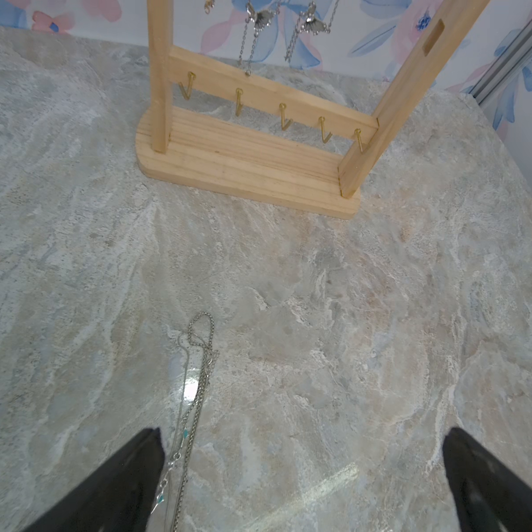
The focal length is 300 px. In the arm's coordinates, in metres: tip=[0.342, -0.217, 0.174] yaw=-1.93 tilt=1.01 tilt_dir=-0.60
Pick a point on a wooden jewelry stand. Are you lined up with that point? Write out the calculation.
Wooden jewelry stand: pixel (196, 150)
Spot straight below the gripper: (230, 441)
Error right in the image ≈ -0.066 m
Error up in the image ≈ 0.252 m
Image right, in the arm's axes = (cos(yaw), sin(yaw)) = (cos(-1.93), sin(-1.93)) = (-0.352, -0.936)
Image up, in the arm's axes = (-sin(yaw), cos(yaw)) = (0.936, -0.352)
Move = error right × image right + error up × image up = -0.066 × (-0.352, -0.936) + 0.252 × (0.936, -0.352) = (0.259, -0.027) m
Goal = tip + move = (0.342, -0.217) + (0.259, -0.027) = (0.601, -0.244) m
Length of the move = √(0.259² + (-0.027)²) = 0.260 m
Lined up (within 0.02 m)? 0.260 ≥ 0.02, so no
